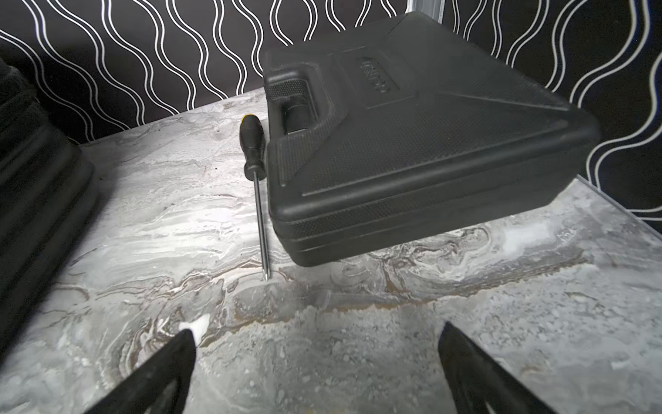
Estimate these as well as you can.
If I'm looking through this camera, how far away is the surface at <549, 259> in centimeters? Leave out the unit.
16.0
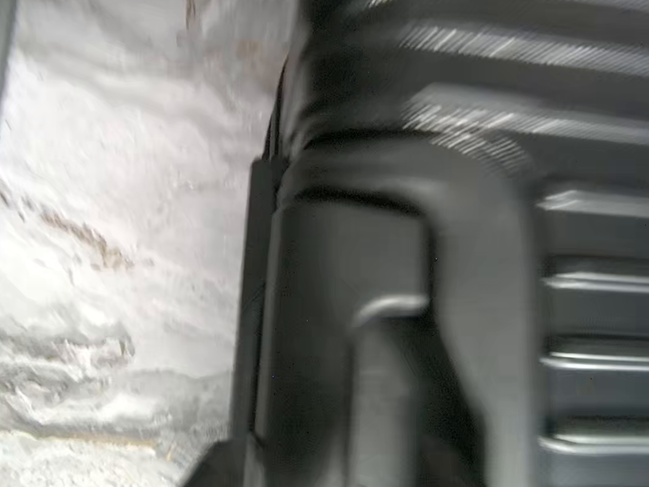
If I'm looking through this camera, how far away is the surface at <80, 123> in centimeters? Leave out the unit.
30.6
